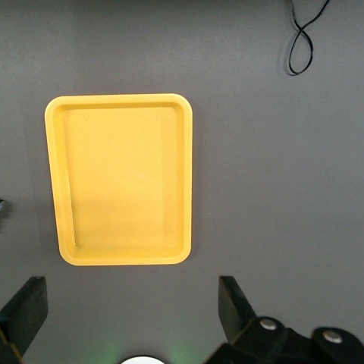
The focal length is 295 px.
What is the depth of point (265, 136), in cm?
55.8
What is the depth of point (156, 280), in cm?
63.7
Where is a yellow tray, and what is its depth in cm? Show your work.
Location: (122, 178)
Edges: (118, 95), (120, 265)
Apparent size = sqrt((120 - 118)^2 + (265 - 95)^2) = 170 px
True size ≈ 33.5 cm
Depth = focal length * true size / apparent size = 295 * 33.5 / 170 = 58.1 cm
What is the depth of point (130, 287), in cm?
64.2
